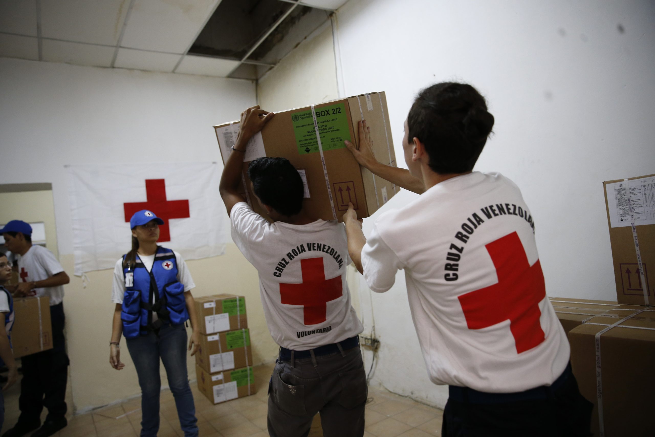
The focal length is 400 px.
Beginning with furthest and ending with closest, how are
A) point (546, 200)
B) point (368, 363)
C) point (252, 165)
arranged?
1. point (368, 363)
2. point (546, 200)
3. point (252, 165)

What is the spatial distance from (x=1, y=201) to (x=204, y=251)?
3.02m

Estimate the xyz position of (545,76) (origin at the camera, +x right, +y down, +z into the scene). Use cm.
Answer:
(92, -60, 167)

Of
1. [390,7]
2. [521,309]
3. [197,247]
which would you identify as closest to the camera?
[521,309]

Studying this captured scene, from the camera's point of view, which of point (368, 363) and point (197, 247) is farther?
point (197, 247)

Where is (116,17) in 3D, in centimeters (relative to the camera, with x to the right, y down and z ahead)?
(-139, -132, 261)

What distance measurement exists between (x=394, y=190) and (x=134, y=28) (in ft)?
8.06

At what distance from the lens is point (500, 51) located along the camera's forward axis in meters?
1.83

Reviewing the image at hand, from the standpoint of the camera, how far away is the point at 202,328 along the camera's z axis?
3.02 metres

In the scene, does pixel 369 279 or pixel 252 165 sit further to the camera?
pixel 252 165

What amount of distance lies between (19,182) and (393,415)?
10.0ft

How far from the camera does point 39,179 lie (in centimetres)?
297

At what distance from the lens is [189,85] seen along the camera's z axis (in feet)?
11.8

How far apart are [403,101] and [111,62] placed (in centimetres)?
242

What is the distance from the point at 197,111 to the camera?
11.9 ft

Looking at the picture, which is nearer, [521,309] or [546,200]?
[521,309]

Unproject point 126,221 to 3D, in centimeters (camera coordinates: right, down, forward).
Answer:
(-164, 3, 324)

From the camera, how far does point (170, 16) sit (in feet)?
8.71

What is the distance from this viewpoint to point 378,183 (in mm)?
1239

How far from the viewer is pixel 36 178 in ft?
9.70

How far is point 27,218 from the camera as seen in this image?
4617 millimetres

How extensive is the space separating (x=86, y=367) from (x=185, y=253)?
1.10 meters

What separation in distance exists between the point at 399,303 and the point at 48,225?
4447mm
